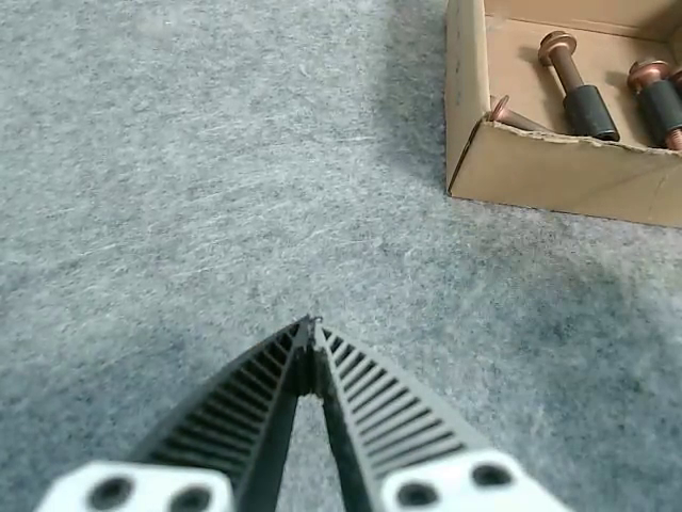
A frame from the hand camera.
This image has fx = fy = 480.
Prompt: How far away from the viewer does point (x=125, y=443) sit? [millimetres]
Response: Roughly 163mm.

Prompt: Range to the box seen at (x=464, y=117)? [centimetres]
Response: 21.2cm, roughly.

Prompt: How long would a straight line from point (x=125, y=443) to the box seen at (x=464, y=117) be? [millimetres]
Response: 184mm or so.

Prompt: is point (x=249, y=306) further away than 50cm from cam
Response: No

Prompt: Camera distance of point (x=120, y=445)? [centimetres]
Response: Depth: 16.3cm.

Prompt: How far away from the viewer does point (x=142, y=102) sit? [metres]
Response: Around 0.247m.

